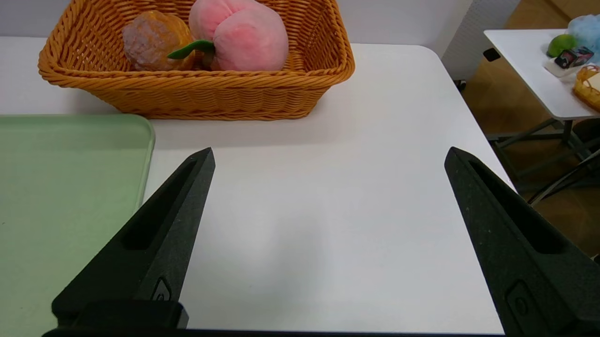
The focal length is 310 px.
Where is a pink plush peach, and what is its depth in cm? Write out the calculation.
Pixel: (238, 24)
Edge pixels: (192, 35), (287, 35)
Apparent span = 287 − 192 = 95 px
True span ≈ 10.6 cm
Distance = focal length × true span ÷ apparent span = 310 × 10.6 ÷ 95 = 34.6 cm
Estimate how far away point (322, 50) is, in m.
0.377
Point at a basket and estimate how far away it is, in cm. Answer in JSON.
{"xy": [582, 90], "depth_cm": 85.0}
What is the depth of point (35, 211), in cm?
27.9
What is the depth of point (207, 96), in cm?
31.8
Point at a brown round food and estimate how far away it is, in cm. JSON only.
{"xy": [157, 34], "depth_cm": 32.1}
